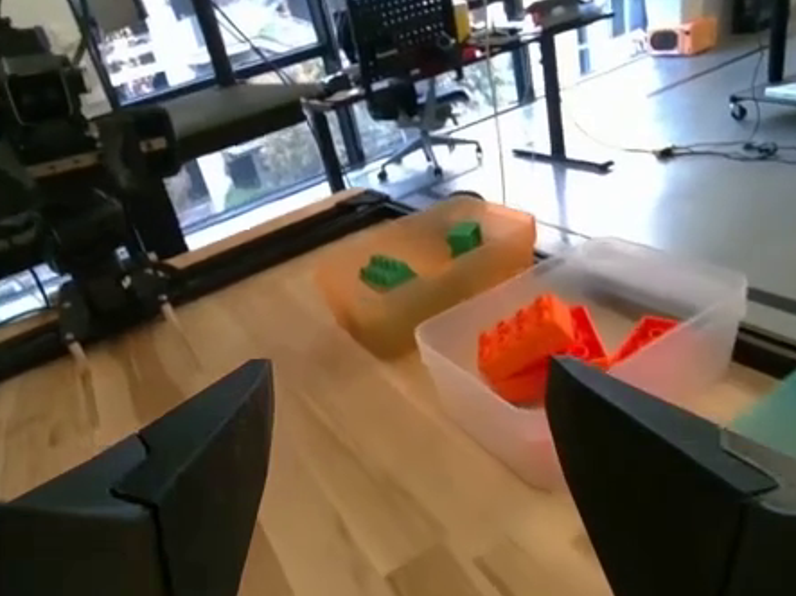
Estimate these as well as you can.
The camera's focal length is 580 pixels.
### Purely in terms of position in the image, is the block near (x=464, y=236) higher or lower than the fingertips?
higher

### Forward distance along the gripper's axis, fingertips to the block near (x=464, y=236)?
42 centimetres

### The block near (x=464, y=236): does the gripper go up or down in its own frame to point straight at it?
down

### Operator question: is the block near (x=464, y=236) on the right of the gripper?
yes

